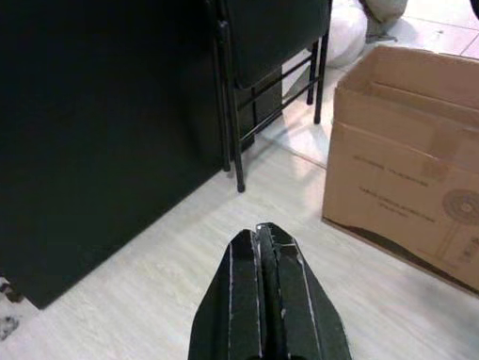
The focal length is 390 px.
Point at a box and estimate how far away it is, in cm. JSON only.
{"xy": [424, 189], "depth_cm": 74.3}
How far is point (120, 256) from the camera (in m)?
1.04
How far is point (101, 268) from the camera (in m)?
1.02
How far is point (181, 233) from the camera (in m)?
1.07
